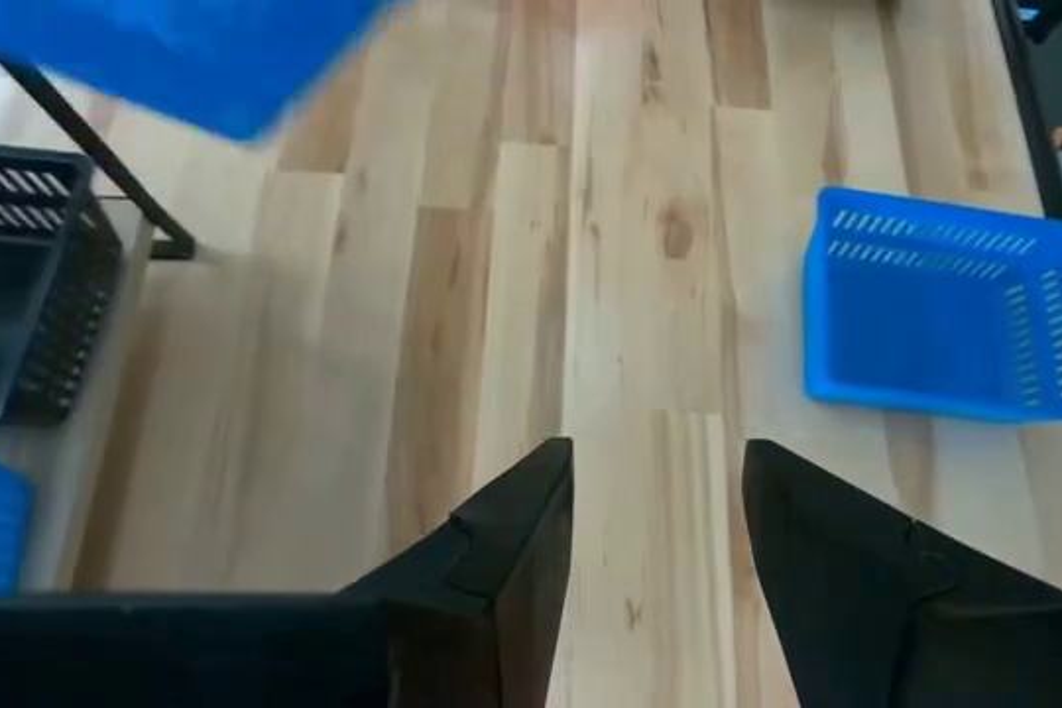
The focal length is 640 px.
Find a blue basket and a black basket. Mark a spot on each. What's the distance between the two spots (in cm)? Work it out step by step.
Blue basket: pixel (954, 327), depth ≈ 38.6 cm
Black basket: pixel (63, 282), depth ≈ 24.8 cm
Offset across the image ≈ 42.5 cm
Depth offset = 38.6 − 24.8 = 13.8 cm
Total distance = √(offset across the image² + depth offset²) = √(42.5² + 13.8²) = 44.7 cm
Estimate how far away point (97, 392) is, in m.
0.28
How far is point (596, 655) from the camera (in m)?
0.31
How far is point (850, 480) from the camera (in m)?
0.35
